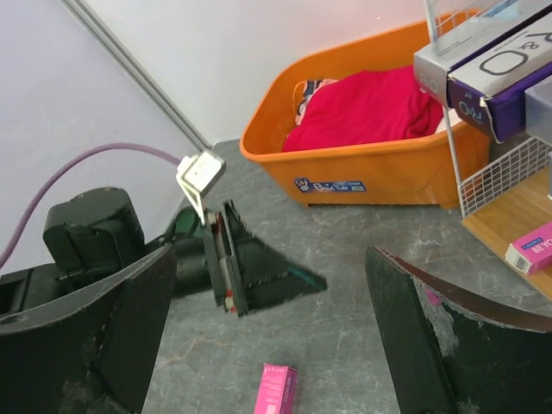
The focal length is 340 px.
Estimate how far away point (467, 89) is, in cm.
22.9
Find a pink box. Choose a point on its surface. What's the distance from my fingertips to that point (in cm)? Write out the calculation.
Where the fingertips would meet: at (269, 255), depth ≈ 14.9 cm
Pink box: at (279, 379), depth ≈ 44.4 cm
Ahead = object depth − fingertip depth = 44.4 − 14.9 = 29.5 cm
Right of the fingertips ≈ 0.8 cm
Down from the fingertips ≈ 20.7 cm
Total distance = √(ahead² + right² + down²) = √(29.5² + 0.8² + 20.7²) = 36.0 cm
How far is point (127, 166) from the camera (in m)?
0.87
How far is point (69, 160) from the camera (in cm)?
76.0
